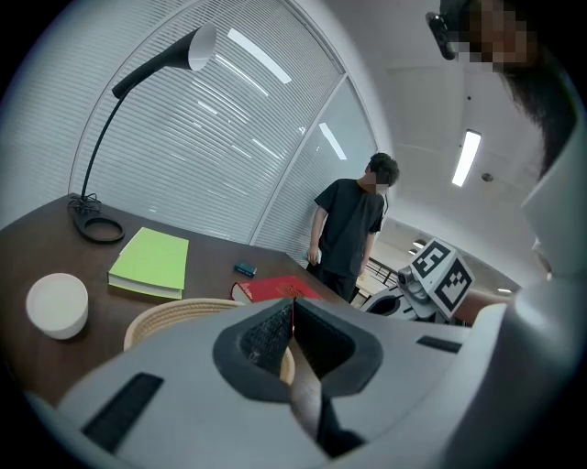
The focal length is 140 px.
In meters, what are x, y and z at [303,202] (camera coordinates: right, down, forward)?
(0.077, -0.240, 1.091)

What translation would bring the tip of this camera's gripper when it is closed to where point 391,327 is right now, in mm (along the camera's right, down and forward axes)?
(41, -6, -57)

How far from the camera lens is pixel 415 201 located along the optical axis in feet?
9.481

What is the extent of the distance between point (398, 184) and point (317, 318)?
4252 mm

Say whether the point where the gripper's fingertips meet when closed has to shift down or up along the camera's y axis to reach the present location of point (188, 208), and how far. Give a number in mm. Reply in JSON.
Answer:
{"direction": "up", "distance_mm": 172}

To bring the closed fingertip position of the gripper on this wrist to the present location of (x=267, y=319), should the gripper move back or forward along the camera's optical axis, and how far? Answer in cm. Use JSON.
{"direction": "back", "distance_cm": 4.0}

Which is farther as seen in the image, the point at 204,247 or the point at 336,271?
the point at 336,271

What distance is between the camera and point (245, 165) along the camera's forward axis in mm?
684

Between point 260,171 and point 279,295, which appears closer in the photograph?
point 279,295

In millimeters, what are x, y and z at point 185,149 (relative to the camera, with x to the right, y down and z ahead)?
(-478, -369, 466)

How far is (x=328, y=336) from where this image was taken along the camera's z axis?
0.064 meters

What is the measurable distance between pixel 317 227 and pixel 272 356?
0.921 metres

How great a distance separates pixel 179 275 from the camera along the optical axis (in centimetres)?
25.4

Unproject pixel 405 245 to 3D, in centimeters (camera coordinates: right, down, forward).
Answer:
(337.8, 39.9, 348.7)

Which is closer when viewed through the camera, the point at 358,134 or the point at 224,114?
the point at 224,114

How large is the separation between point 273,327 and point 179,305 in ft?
0.539

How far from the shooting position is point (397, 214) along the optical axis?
3145 mm

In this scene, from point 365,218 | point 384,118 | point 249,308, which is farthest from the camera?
point 384,118

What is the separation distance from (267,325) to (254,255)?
63.9cm

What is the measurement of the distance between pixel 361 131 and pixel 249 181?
1369mm

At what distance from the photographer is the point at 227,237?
77.6 centimetres

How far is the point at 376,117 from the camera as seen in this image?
4.333ft

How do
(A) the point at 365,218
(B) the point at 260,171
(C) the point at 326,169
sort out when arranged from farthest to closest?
(C) the point at 326,169 > (A) the point at 365,218 > (B) the point at 260,171

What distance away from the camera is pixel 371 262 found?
368.8cm

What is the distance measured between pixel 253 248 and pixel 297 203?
1.648 feet

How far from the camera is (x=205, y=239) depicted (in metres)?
0.560

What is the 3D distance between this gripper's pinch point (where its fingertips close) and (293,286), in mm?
371
